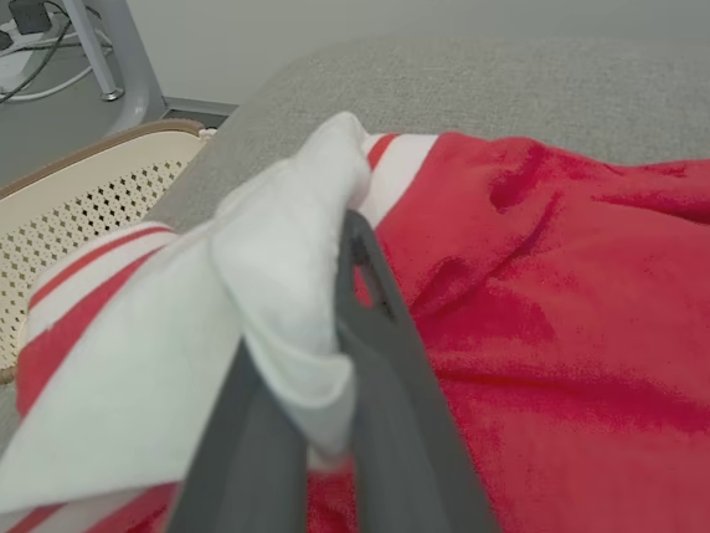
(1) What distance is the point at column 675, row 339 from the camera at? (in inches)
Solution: 5.1in.
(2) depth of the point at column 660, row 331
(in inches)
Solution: 5.1in.
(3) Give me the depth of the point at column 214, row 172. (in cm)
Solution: 29.5cm.
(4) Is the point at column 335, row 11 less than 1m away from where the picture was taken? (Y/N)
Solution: Y.
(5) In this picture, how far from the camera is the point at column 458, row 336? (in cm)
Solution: 13.7cm.
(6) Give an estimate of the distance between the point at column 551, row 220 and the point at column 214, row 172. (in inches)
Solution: 7.2in.
